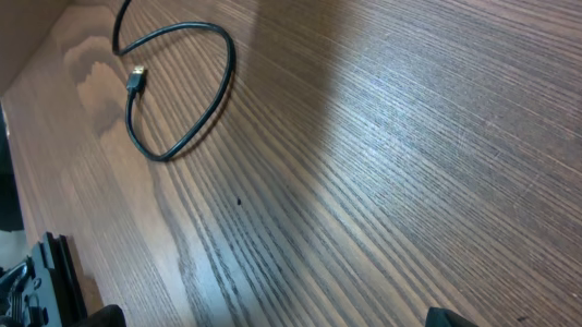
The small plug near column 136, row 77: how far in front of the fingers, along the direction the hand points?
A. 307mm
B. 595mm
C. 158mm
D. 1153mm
A
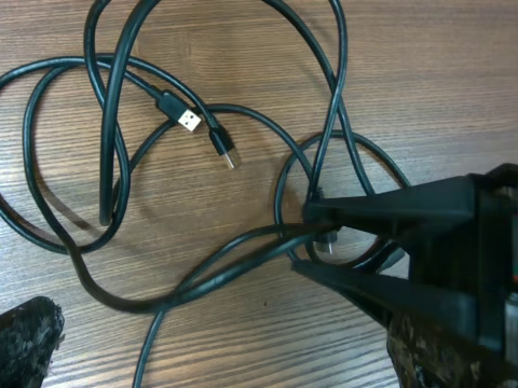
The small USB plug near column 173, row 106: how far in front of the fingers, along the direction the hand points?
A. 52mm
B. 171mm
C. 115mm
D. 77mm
B
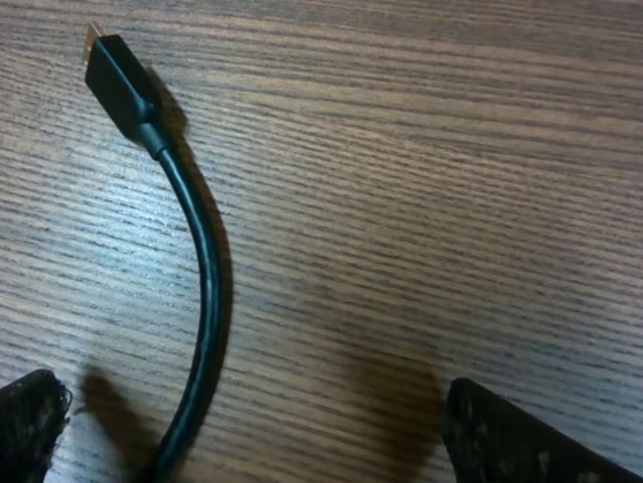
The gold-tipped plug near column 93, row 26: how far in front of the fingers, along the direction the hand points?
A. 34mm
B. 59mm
B
